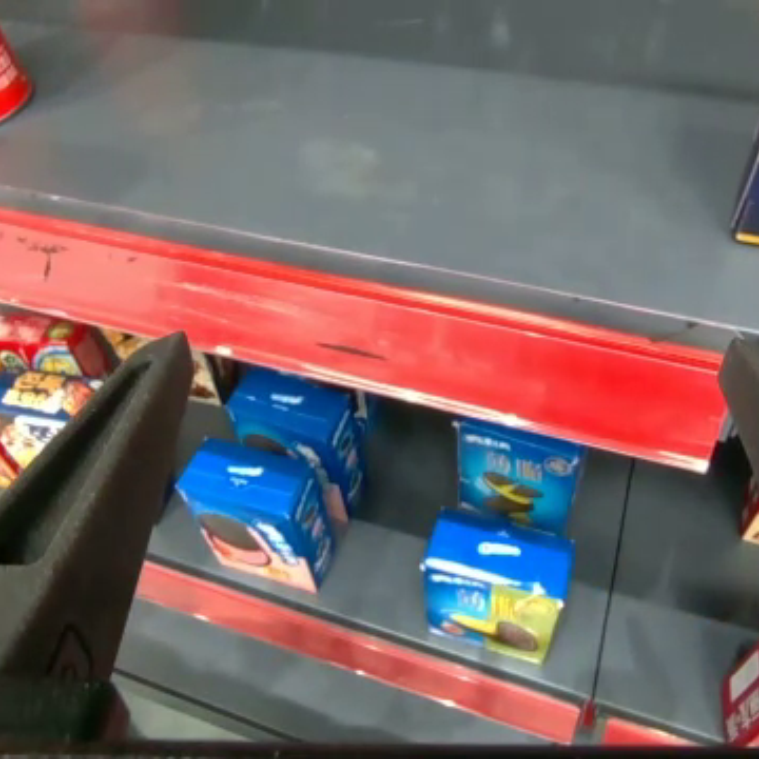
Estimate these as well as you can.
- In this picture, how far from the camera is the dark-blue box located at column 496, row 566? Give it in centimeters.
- Around 49.4 centimeters
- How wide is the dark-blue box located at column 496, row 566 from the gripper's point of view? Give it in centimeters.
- Around 10.4 centimeters
